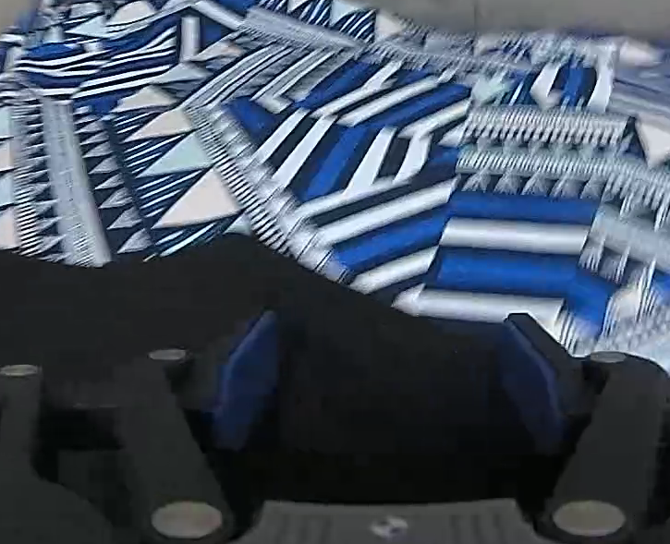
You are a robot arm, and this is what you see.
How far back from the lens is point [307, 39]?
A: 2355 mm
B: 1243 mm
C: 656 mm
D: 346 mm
D: 346 mm
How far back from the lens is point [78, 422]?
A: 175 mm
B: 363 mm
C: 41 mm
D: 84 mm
D: 84 mm
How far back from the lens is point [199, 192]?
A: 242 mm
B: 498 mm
A: 242 mm
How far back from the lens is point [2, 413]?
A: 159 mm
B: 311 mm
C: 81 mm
C: 81 mm
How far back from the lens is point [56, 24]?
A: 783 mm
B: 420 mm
B: 420 mm
